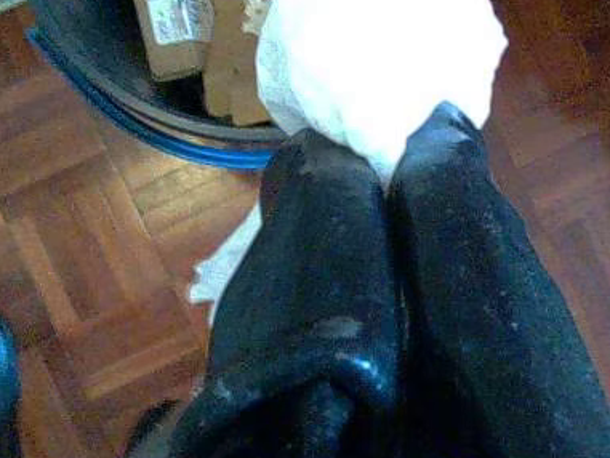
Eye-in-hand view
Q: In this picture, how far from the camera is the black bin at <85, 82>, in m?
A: 0.432 m
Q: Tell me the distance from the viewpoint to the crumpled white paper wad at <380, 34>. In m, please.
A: 0.079 m
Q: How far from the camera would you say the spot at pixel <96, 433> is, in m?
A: 0.695 m
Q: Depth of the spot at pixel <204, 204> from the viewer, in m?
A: 0.689 m
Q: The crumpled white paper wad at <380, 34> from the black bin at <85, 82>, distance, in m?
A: 0.392 m
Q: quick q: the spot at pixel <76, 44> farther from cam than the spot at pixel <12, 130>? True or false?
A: false
